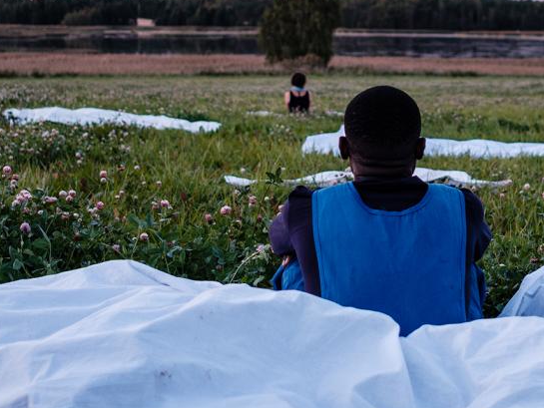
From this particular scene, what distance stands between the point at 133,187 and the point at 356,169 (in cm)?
480

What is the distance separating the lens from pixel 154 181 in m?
8.56

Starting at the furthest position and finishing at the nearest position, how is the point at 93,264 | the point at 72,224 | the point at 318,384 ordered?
the point at 72,224, the point at 93,264, the point at 318,384

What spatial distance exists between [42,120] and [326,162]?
213 inches

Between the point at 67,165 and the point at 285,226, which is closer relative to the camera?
the point at 285,226

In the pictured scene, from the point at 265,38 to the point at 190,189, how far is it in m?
61.0

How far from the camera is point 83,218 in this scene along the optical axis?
684 centimetres

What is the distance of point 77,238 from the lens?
20.6ft

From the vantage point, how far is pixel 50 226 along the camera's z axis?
6527 mm

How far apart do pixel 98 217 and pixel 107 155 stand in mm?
3471

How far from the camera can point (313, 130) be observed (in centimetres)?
1408

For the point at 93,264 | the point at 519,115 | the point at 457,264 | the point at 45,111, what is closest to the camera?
the point at 457,264

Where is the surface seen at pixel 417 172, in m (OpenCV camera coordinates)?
(1.83, -0.40, 9.42)

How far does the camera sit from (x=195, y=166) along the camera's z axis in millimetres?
9664

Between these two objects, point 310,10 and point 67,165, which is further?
point 310,10

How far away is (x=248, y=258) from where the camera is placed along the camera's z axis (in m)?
5.55

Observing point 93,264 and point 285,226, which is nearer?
point 285,226

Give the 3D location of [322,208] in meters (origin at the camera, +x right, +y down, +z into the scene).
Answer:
(0.28, 0.02, 4.14)

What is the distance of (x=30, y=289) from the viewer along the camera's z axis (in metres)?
4.64

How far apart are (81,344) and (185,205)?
4.31 meters

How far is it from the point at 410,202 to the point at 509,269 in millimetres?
1917

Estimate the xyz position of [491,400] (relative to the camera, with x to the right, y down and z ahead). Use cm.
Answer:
(90, 81, 310)

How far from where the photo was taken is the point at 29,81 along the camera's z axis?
37.2 metres
